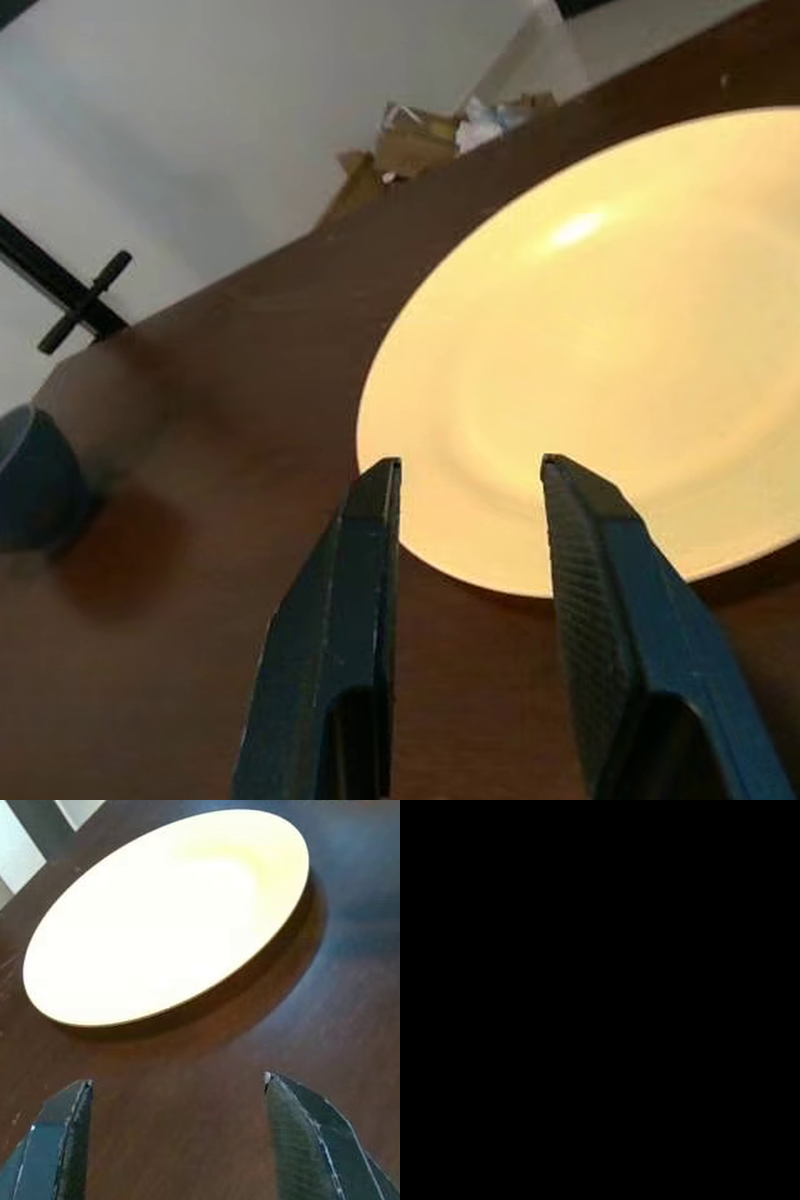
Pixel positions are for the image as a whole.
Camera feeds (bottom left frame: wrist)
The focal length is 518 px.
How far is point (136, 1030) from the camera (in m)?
0.309
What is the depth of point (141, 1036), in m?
0.303
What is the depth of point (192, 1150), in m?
0.236
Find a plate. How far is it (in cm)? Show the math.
Position in the image: (166, 914)
Opposite edges: (32, 1003), (298, 833)
Span in pixels = √((298 - 32)² + (1003 - 833)²) = 316 px
Physical span ≈ 20.8 cm
Depth = focal length × physical span / span in pixels = 518 × 20.8 / 316 = 34.1 cm
